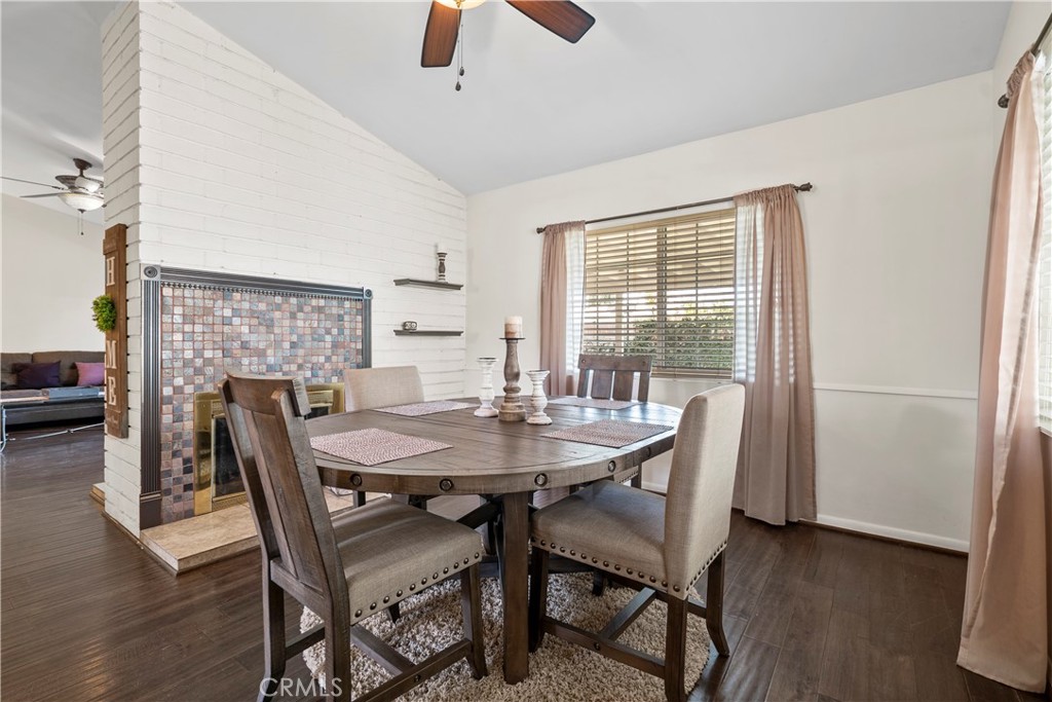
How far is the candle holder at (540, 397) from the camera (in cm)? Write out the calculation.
Edge pixels: (538, 370), (538, 425)
Real span ≈ 20.8 cm
Apparent span = 425 - 370 = 55 px
Focal length ≈ 470 px
Distance from the camera = focal length × real span / apparent span = 470 × 20.8 / 55 = 177.7 cm
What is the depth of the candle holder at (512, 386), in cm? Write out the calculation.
Edge pixels: (512, 337), (512, 422)
Real span ≈ 33.1 cm
Apparent span = 422 - 337 = 85 px
Distance from the camera = focal length × real span / apparent span = 470 × 33.1 / 85 = 183.0 cm
